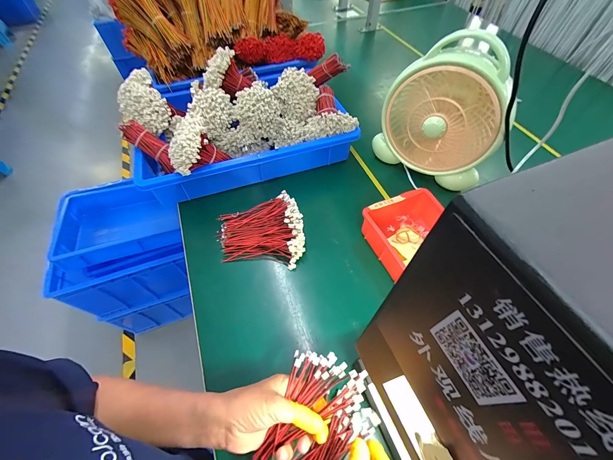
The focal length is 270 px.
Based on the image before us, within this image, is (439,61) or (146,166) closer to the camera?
(439,61)

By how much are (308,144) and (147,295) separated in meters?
0.81

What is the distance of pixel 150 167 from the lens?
53.6 centimetres

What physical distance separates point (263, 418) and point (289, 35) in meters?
0.88

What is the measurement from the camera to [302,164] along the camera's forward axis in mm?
580

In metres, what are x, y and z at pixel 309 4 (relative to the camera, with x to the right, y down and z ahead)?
(0.017, -1.237, 1.470)

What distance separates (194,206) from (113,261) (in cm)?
44.8

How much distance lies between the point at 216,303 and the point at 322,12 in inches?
67.39

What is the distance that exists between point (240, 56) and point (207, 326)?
65.6 centimetres

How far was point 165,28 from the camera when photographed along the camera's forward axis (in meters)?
0.64

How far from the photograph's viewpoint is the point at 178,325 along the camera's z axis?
110.2 cm

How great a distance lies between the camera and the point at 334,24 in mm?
1180

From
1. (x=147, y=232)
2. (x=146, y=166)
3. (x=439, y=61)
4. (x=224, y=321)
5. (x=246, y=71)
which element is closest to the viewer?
(x=224, y=321)

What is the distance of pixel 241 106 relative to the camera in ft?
1.71

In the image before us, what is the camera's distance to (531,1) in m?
0.99

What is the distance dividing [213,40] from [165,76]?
0.14 m

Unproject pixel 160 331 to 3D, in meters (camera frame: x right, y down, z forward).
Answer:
(-0.592, 0.413, 1.084)

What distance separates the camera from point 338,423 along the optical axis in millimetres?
321

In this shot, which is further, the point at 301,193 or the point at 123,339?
the point at 123,339

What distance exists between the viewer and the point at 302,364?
325mm

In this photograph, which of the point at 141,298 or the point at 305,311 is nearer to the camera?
the point at 305,311

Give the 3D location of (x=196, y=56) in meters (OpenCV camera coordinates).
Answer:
(-0.266, -0.420, 0.648)

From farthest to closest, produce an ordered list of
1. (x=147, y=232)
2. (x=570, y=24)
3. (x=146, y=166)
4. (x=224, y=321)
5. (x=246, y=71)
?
(x=570, y=24), (x=147, y=232), (x=246, y=71), (x=146, y=166), (x=224, y=321)
